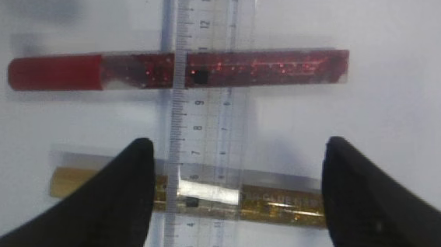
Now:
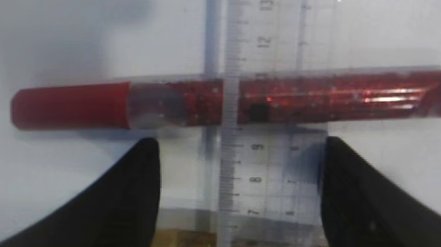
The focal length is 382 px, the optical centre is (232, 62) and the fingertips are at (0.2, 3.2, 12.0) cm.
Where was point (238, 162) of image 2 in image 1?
[185, 114]
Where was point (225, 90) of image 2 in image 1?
[175, 60]
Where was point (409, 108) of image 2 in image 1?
[308, 76]
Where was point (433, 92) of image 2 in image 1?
[325, 64]
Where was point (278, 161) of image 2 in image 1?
[214, 114]
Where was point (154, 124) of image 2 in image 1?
[121, 86]
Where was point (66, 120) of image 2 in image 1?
[52, 81]
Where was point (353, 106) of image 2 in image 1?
[269, 73]
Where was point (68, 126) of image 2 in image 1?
[52, 88]
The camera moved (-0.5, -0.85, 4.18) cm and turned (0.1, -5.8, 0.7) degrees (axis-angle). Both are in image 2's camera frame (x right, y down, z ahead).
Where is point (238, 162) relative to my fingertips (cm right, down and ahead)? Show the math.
Match in image 1: (185, 114)
Lens distortion: small
With the camera's turn undone = (185, 114) rotated by (-0.1, 5.8, -0.7) degrees = (225, 115)
Shift in y = 115 - 162 = -47 px
Pixels from centre = 115 - 62 = 53 px
Depth = (focal length × move down - pixels from centre × move ahead) / shift = (382 × (-0.85) - 53 × 4.18) / (-47) = (-324.7 - 221.54) / (-47) = -546.24 / (-47) = 11.6 cm
Right of the camera = (x - centre x) × depth / focal length = (238 - 232) × 11.6 / 382 = 0.2 cm
Down from the camera = (y - centre y) × depth / focal length = (162 - 62) × 11.6 / 382 = 3.0 cm
Offset = (right, down, depth) - fingertips = (0.2, 3.0, 11.6) - (0.2, 3.2, 12.0) = (0.0, -0.2, -0.4) cm
Would closing now pinch that exact spot? yes
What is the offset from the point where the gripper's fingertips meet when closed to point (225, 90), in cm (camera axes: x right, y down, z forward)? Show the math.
Match in image 1: (175, 60)
Lens distortion: small
With the camera's turn undone = (175, 60) rotated by (-0.1, 5.8, -0.7) degrees = (214, 61)
Shift in y = 61 - 90 = -29 px
Pixels from centre = 61 - 62 = -1 px
Depth = (focal length × move down - pixels from centre × move ahead) / shift = (382 × (-0.85) - (-1) × 4.18) / (-29) = (-324.7 - (-4.18)) / (-29) = -320.52 / (-29) = 11.1 cm
Right of the camera = (x - centre x) × depth / focal length = (225 - 232) × 11.1 / 382 = -0.2 cm
Down from the camera = (y - centre y) × depth / focal length = (90 - 62) × 11.1 / 382 = 0.8 cm
Offset = (right, down, depth) - fingertips = (-0.2, 0.8, 11.1) - (0.2, 3.2, 12.0) = (-0.4, -2.4, -0.9) cm
Would closing now pinch that exact spot? no
